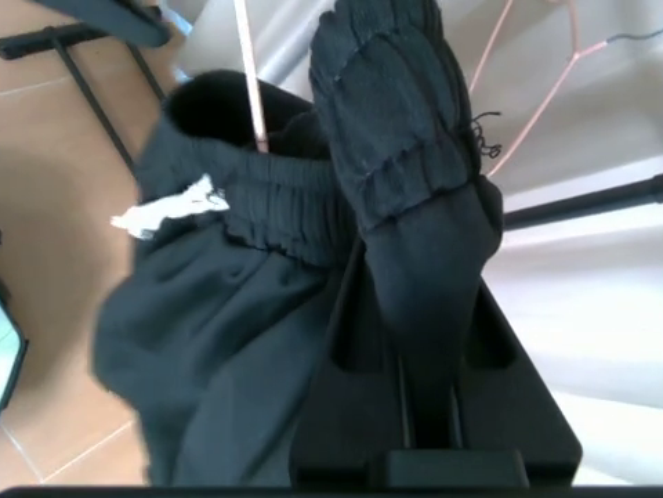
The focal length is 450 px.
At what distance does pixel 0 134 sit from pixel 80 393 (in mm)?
645

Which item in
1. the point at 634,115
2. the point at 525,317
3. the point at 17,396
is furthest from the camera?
the point at 17,396

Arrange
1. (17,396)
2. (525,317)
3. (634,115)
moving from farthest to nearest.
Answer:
(17,396), (525,317), (634,115)

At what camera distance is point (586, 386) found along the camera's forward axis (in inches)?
28.06

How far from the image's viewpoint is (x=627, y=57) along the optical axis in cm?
43.8

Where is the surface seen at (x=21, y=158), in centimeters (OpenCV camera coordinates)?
(-73.9, -21.6, 111.4)

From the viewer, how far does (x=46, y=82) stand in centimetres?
115.8

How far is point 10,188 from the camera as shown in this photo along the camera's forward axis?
109.7 centimetres

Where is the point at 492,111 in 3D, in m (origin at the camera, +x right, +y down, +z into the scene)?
(0.230, -0.197, 0.617)

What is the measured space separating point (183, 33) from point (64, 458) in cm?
117.0

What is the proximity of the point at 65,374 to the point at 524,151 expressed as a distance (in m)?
1.135

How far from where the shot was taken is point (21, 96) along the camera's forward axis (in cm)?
112.9

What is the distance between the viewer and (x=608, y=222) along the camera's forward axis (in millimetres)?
559

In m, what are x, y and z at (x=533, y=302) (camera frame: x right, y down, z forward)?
(0.346, 0.092, 0.729)

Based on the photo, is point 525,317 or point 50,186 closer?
point 525,317

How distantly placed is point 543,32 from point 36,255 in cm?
116.1

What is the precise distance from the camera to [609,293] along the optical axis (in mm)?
599

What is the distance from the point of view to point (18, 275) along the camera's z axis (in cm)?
108.9

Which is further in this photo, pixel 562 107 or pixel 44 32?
pixel 44 32

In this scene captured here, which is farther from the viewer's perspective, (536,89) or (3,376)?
(3,376)

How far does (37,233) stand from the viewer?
1.114 m

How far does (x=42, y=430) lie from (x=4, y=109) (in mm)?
764

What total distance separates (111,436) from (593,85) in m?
1.268
